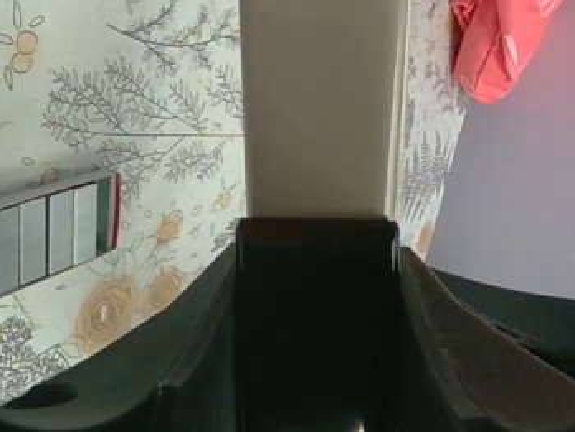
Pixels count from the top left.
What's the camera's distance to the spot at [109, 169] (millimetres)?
about 331 millimetres
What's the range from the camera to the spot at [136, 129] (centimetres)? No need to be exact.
about 34 centimetres
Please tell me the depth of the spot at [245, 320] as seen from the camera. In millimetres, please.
about 111 millimetres
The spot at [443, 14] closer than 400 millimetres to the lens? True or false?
false
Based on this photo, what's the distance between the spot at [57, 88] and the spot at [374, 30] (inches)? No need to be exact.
about 9 inches
